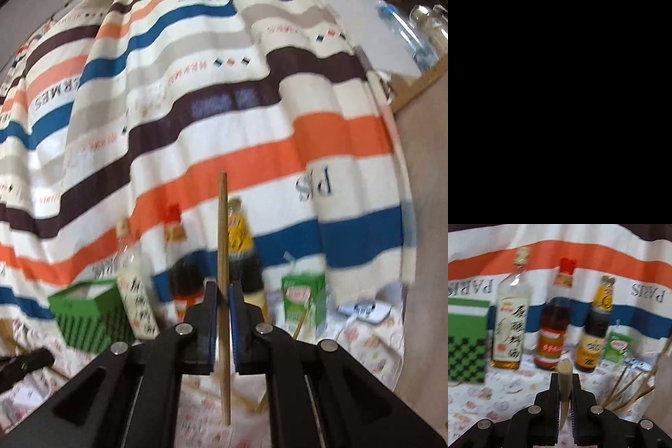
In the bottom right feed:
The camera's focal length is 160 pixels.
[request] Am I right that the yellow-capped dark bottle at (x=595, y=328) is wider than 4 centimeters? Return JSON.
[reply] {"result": true}
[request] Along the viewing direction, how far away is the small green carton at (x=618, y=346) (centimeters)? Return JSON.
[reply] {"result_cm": 42.7}
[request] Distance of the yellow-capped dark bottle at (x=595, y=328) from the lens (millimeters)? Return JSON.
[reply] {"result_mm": 371}
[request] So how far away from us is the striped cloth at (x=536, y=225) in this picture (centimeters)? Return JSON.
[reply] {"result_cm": 29.3}
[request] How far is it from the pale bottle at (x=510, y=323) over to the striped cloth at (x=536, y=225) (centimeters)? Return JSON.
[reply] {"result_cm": 22.2}
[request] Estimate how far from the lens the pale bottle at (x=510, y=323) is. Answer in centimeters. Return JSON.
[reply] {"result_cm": 30.2}
